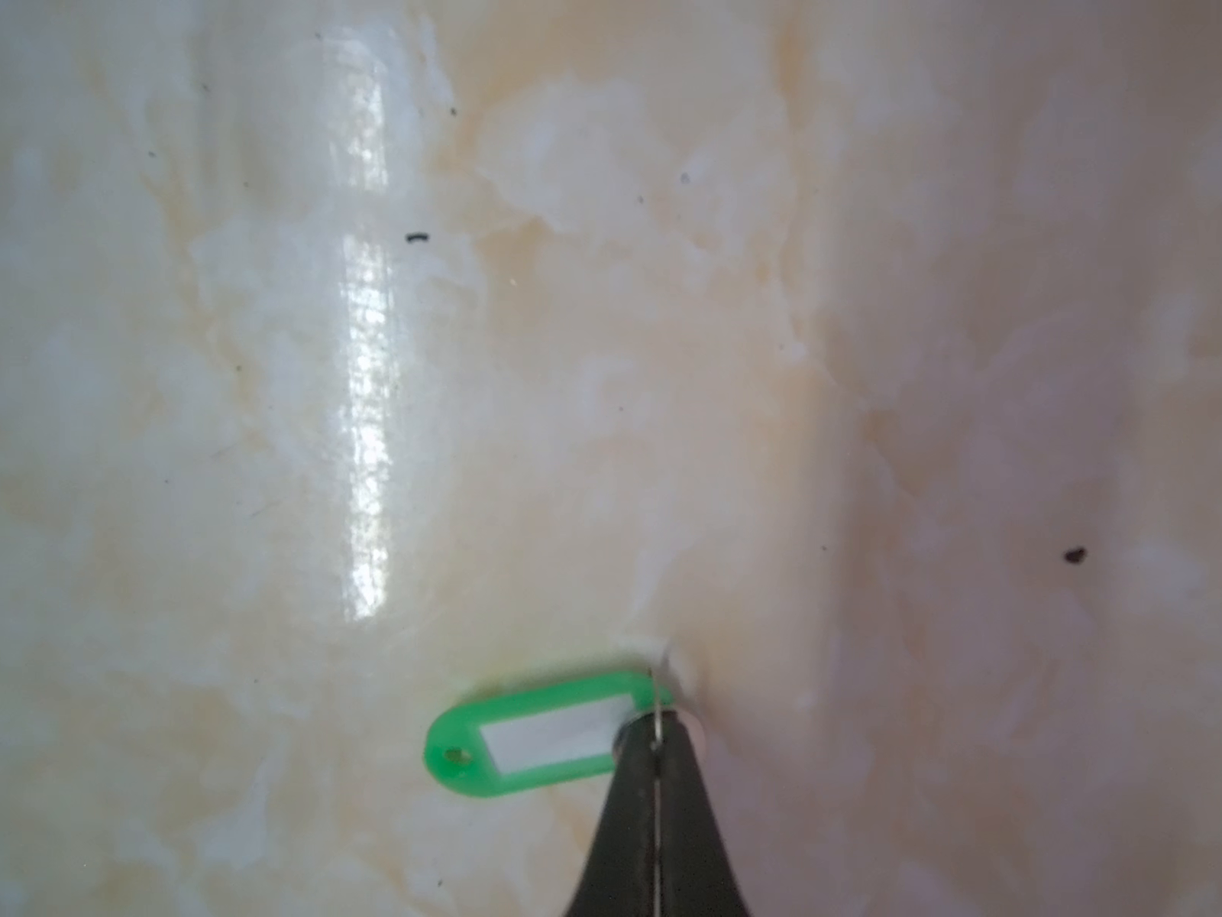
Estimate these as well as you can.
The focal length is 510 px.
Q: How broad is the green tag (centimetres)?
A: 2.0cm
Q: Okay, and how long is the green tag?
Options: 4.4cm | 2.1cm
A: 4.4cm
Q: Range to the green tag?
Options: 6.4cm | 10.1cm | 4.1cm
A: 10.1cm
